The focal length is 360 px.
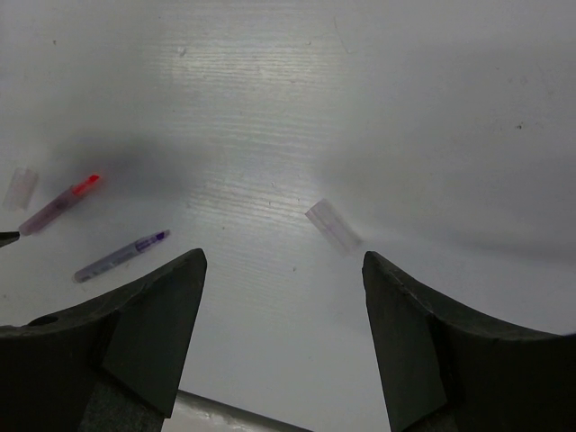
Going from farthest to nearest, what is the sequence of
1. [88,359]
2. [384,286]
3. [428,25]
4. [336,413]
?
[336,413]
[428,25]
[384,286]
[88,359]

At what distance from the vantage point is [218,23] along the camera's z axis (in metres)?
0.225

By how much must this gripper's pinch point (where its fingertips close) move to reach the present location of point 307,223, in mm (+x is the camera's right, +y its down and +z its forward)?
(14, -12, 92)

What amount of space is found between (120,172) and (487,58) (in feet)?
0.850

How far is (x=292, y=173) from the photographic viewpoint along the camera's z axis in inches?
9.25

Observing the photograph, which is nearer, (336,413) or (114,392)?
(114,392)

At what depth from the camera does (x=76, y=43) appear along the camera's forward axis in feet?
0.841

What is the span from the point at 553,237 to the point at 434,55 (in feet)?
0.407

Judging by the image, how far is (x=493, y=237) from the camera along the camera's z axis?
0.689 ft

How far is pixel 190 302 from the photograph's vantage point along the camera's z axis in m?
0.129

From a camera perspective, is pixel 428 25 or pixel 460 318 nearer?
pixel 460 318

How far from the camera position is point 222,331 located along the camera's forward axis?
0.283m

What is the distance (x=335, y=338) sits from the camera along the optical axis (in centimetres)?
25.7

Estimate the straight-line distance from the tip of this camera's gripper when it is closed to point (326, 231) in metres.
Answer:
0.093

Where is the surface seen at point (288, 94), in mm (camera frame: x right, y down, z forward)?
(-4, -75, 223)

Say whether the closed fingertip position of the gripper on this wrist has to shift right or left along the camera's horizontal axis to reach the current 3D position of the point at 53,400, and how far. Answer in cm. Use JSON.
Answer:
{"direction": "left", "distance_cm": 3.7}

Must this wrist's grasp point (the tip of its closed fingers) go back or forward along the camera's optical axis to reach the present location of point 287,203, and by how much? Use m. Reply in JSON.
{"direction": "forward", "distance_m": 0.092}

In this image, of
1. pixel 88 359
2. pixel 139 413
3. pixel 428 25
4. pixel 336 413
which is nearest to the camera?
pixel 88 359

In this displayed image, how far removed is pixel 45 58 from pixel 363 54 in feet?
0.785

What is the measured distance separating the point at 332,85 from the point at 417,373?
0.176 m

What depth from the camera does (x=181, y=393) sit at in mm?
315

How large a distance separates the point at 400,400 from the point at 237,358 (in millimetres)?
218

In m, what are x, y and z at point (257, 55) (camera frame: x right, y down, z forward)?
(-0.024, -0.100, 0.223)

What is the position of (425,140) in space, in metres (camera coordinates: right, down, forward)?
(0.077, -0.043, 0.208)

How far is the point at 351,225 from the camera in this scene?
0.764 feet

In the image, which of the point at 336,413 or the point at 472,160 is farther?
the point at 336,413
